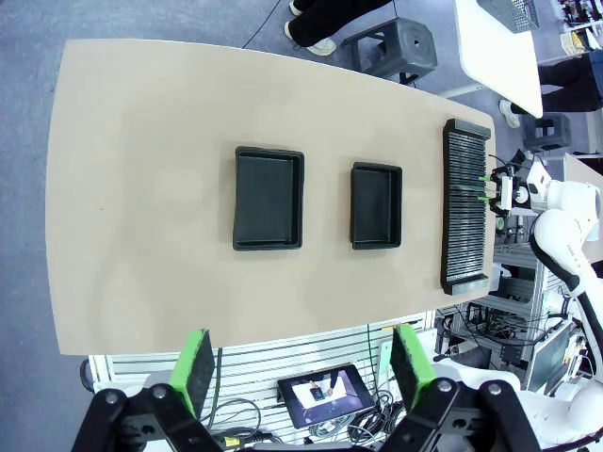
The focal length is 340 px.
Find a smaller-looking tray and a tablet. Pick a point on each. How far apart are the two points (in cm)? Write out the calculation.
Smaller-looking tray: at (375, 228), depth: about 77.3 cm
Tablet: at (321, 395), depth: about 83.8 cm
Gap in the image plane: about 46.4 cm
Depth gap = 83.8 - 77.3 = 6.5 cm
Distance = sqrt(gap in the image plane^2 + depth gap^2) = sqrt(46.4^2 + 6.5^2) = 46.9 cm
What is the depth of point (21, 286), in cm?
109.5
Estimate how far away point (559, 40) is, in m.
3.04
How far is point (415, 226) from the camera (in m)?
0.83
